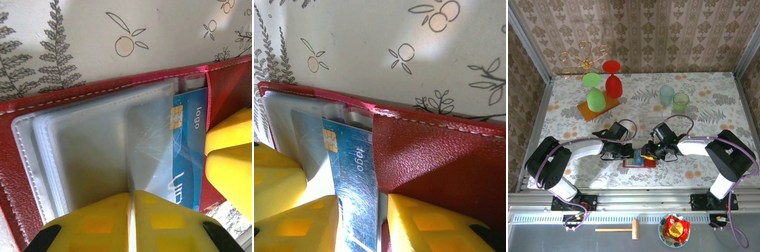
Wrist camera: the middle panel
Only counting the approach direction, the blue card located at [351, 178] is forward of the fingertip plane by 10 mm.
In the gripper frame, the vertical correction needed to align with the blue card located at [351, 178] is 6 mm up.
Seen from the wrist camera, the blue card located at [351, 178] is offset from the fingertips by 6 mm to the left.
